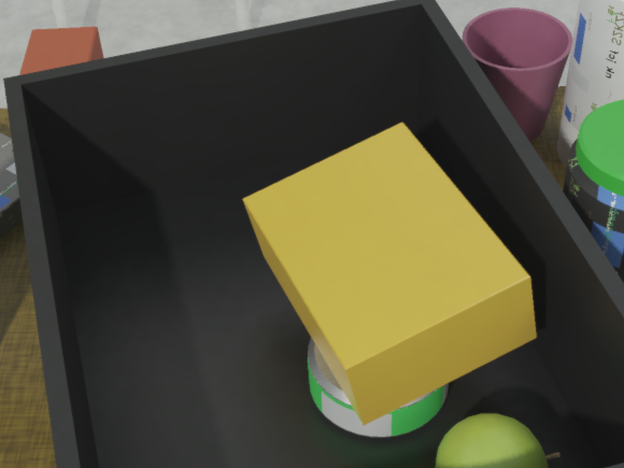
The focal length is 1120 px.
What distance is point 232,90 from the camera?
0.784 m

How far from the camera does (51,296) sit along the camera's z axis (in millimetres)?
596

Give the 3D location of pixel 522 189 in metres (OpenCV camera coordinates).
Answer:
(0.125, -0.026, 0.669)

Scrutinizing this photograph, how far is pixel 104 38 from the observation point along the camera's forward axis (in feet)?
8.290

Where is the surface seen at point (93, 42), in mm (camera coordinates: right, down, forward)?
(-165, -144, 837)

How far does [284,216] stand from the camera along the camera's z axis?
0.666 meters

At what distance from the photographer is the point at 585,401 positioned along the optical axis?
646 millimetres

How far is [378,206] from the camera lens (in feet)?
2.153

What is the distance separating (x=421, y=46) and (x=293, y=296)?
0.234 m

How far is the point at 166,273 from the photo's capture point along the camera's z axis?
0.766 metres

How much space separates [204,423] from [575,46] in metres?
0.357

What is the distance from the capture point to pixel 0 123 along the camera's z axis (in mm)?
896

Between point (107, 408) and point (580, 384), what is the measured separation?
0.931ft

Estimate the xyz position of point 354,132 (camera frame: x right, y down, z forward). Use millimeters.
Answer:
(32, -76, 842)

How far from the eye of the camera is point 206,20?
255.8 cm
